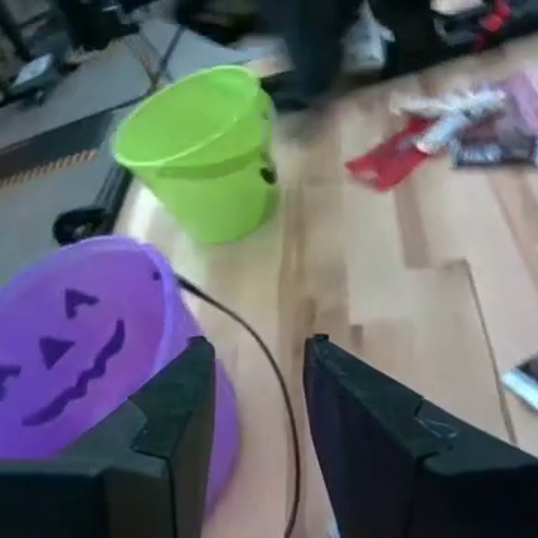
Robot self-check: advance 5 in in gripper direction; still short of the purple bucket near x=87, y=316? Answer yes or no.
yes
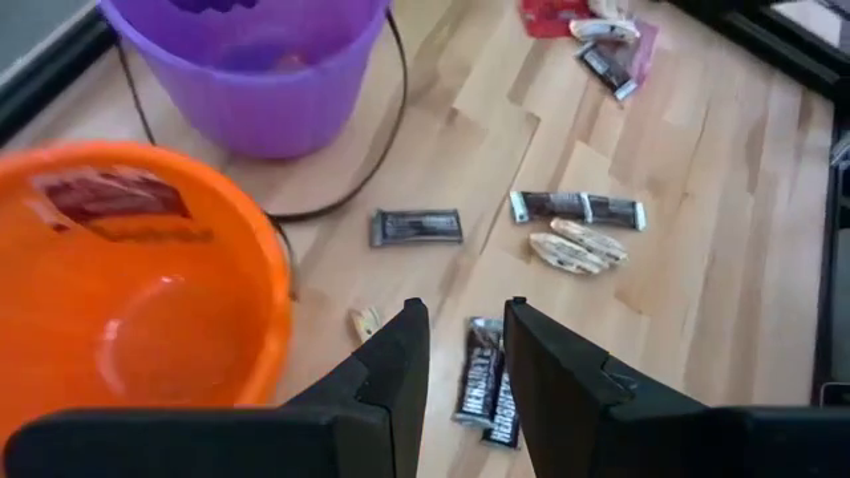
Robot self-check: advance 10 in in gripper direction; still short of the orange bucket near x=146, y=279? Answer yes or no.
no
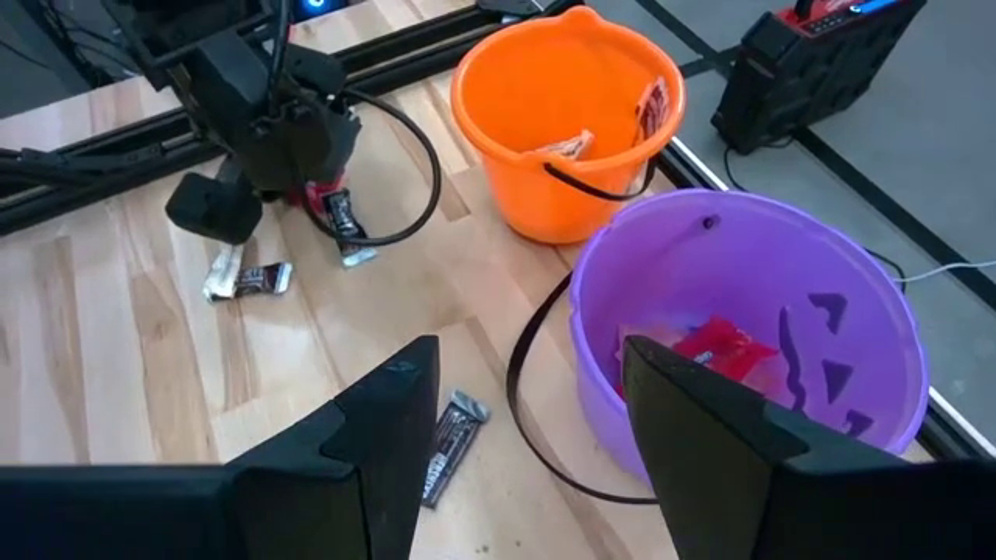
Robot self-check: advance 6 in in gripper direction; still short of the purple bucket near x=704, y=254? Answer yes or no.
yes
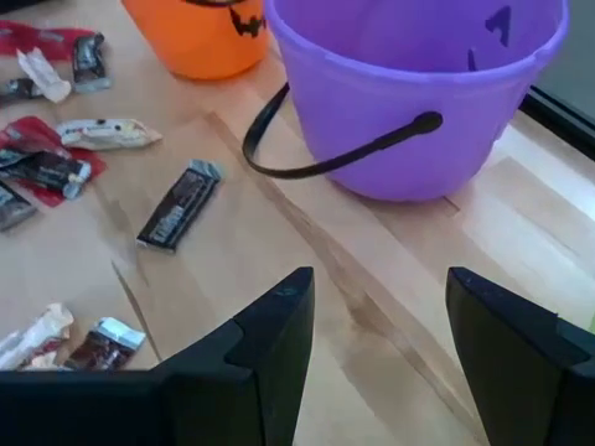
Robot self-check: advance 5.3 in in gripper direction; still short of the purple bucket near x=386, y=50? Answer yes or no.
yes
